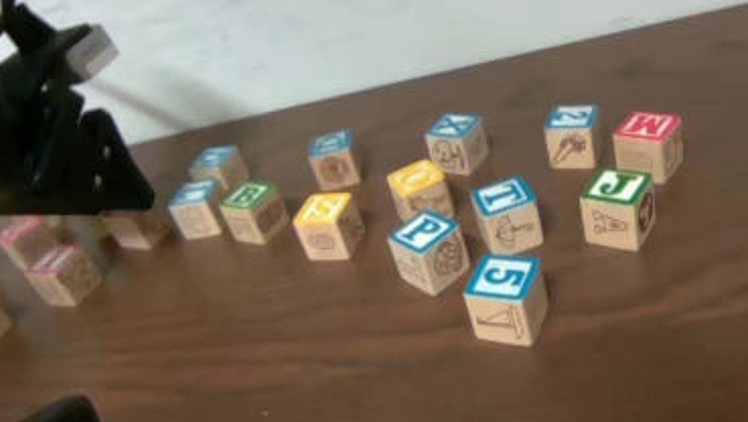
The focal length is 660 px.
Q: Set the gripper width for the block near (507, 287): how wide is it? Tell me briefly.
A: The width across the block near (507, 287) works out to 39 mm.
Q: How far is the block near (507, 287) from where the picture was taken? Tell me briefly.
A: The block near (507, 287) is at a depth of 303 mm.
